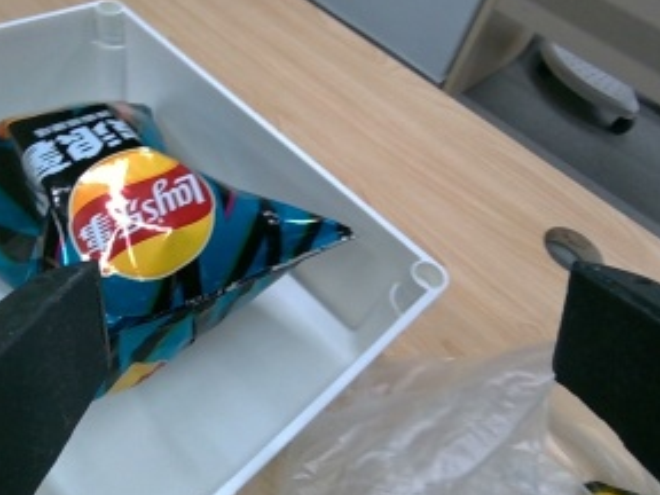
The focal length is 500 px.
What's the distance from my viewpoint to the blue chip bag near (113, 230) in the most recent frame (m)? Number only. 0.181
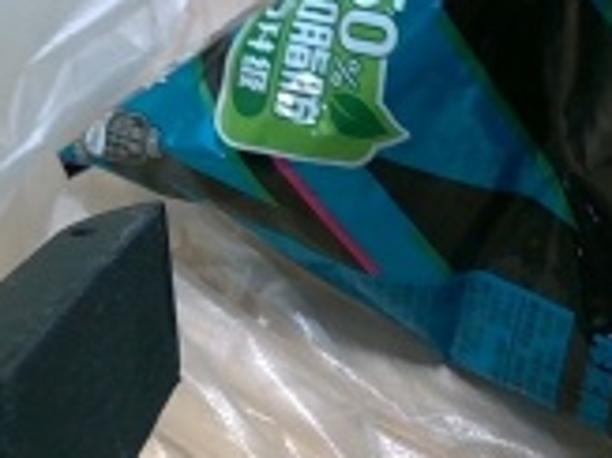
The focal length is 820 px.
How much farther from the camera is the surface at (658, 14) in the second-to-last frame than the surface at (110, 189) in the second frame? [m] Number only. 0.986
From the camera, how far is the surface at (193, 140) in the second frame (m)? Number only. 0.162
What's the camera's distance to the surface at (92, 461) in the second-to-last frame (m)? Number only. 0.225
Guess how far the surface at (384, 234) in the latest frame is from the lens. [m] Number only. 0.162
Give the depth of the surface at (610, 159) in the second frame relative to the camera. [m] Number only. 0.142
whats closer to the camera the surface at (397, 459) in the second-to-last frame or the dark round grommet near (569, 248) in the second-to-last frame surface at (397, 459) in the second-to-last frame
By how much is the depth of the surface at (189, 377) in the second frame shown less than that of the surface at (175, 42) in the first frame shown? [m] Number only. 0.264
